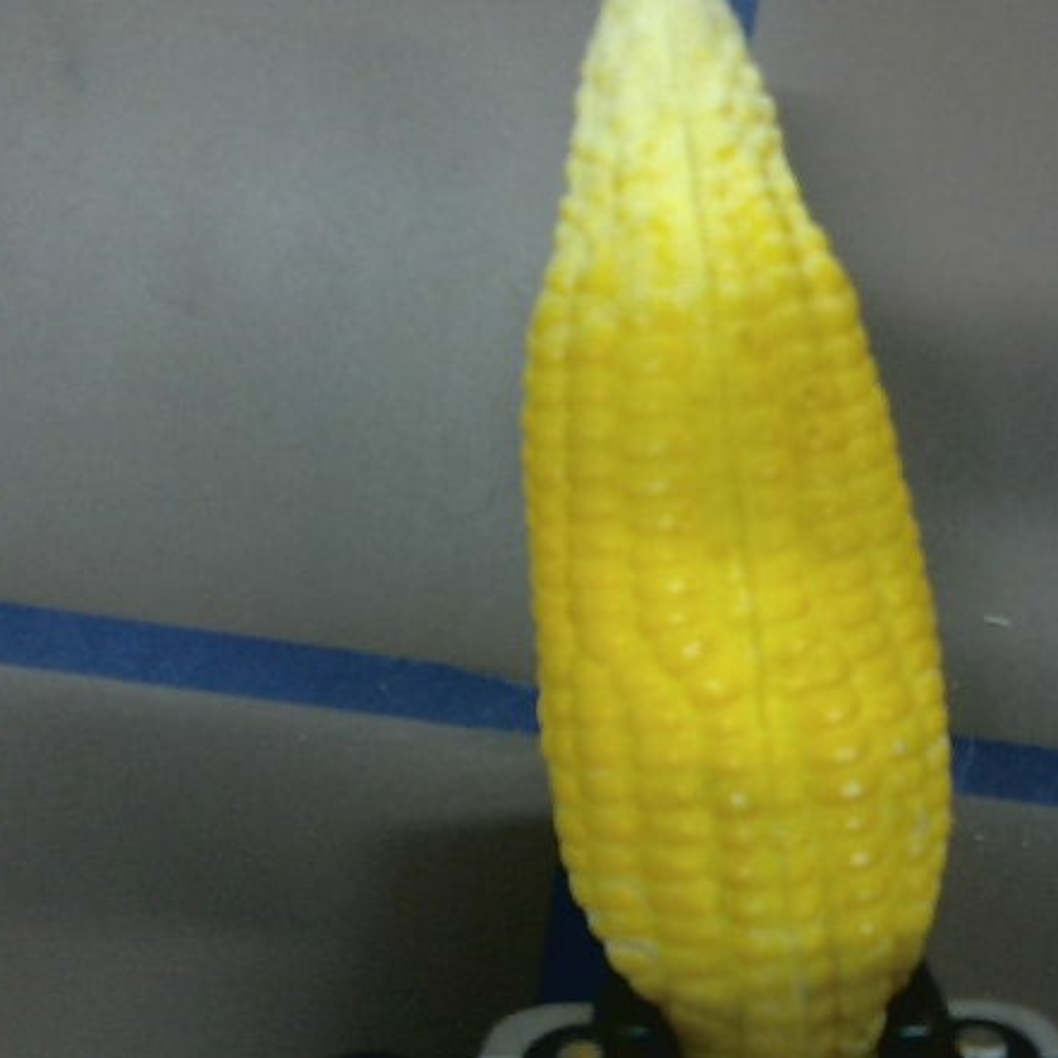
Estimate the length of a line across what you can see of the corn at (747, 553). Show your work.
Real span ≈ 4.4 cm
Edge pixels: (531, 569), (918, 542)
Apparent span = √((918 − 531)² + (569 − 542)²) = 388 px
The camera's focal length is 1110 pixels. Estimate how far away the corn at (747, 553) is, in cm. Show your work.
Distance = focal length × real span ÷ apparent span = 1110 × 4.4 ÷ 388 = 12.6 cm
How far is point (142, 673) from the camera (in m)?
0.169
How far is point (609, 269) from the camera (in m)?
0.120
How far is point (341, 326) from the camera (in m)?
0.161
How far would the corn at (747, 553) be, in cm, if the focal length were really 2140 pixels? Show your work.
Distance = focal length × real span ÷ apparent span = 2140 × 4.4 ÷ 388 = 24.3 cm
